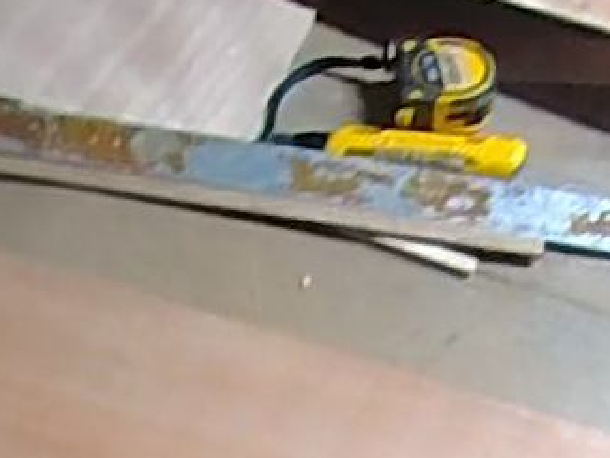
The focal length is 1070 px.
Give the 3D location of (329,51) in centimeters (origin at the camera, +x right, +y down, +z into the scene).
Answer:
(1.7, -12.3, 76.1)

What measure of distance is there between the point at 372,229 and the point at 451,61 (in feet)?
0.431

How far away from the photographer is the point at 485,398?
1.910 ft

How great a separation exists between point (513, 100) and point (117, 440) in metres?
0.359

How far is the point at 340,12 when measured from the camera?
0.785 m

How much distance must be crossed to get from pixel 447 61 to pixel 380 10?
0.311ft

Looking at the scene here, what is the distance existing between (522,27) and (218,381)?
1.107ft

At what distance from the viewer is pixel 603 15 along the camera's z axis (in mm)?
715

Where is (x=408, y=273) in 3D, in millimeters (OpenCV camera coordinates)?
(63, 27, 647)

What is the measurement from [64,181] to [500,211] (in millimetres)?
274

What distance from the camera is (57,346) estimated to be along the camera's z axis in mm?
591

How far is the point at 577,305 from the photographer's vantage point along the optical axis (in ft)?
2.070

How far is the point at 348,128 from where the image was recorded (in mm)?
700

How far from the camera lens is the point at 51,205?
0.667 m

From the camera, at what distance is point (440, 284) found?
2.108ft

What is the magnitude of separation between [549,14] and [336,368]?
303 mm

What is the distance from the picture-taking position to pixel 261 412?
1.865ft

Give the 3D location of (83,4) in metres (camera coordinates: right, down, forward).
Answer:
(-0.157, -0.158, 0.777)
